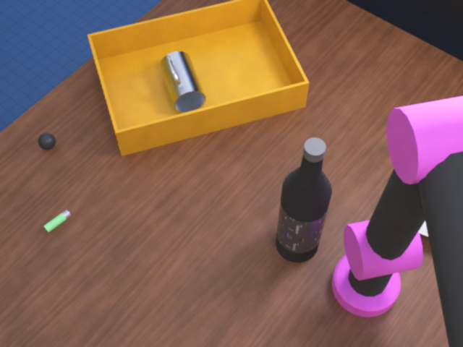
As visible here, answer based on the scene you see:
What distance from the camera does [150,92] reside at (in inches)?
51.93

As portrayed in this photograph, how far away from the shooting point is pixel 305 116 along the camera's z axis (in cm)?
128.9

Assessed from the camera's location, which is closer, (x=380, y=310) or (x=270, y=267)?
(x=380, y=310)

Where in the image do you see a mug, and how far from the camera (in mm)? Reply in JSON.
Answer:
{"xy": [182, 82], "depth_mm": 1249}

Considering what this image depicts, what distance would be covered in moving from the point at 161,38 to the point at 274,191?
0.433 meters

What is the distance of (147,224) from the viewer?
116.0cm

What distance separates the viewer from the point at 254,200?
118.5 centimetres

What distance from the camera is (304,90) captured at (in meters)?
1.253

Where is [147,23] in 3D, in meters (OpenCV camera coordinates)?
(-0.174, -0.309, 1.326)

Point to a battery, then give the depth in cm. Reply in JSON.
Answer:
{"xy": [57, 220], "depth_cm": 114.9}

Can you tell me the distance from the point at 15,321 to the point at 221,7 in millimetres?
743

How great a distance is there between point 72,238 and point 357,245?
51.1 cm

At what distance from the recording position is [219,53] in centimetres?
137.5

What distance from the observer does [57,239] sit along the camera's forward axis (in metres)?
1.144

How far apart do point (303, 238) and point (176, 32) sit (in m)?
0.576

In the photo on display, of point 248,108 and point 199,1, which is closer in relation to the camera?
point 248,108

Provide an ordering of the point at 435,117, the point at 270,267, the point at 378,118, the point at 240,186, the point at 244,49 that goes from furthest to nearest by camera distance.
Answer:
the point at 244,49, the point at 378,118, the point at 240,186, the point at 270,267, the point at 435,117

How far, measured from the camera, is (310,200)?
0.950 meters

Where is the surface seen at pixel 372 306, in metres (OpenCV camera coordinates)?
(0.228, 0.215, 1.039)
